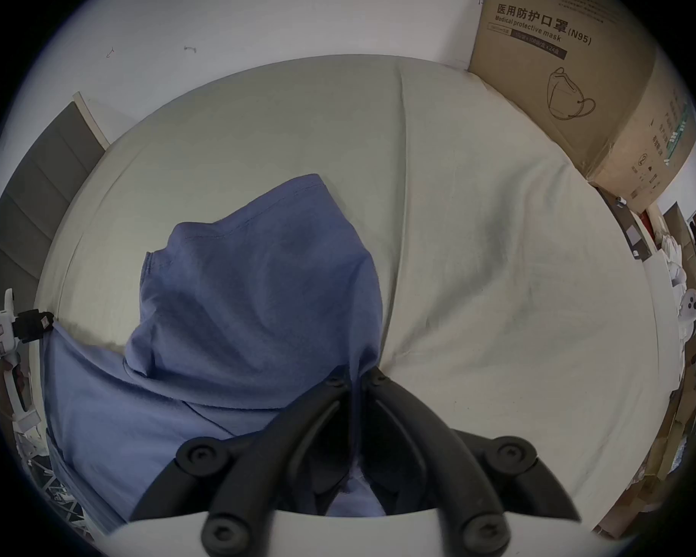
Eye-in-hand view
which nearer the spot at pixel (276, 123) or the spot at pixel (319, 287): the spot at pixel (319, 287)
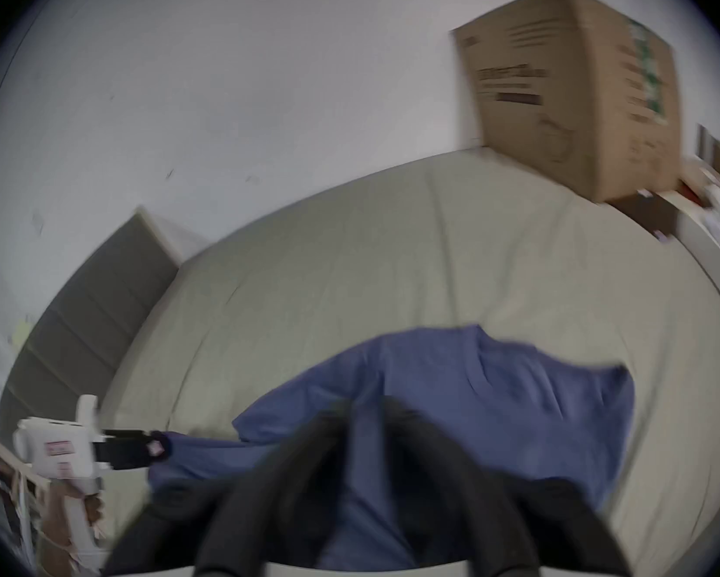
which nearer the spot at pixel (381, 320) or the spot at pixel (527, 116): the spot at pixel (381, 320)
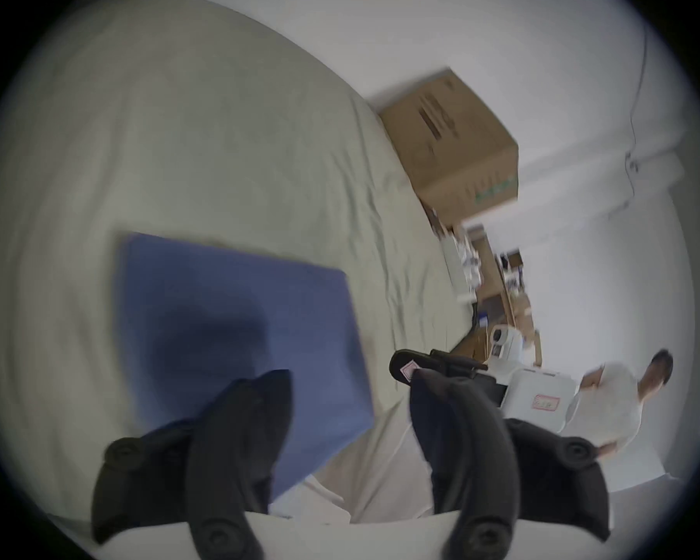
which nearer the spot at pixel (205, 332) or the spot at pixel (529, 377): the spot at pixel (205, 332)
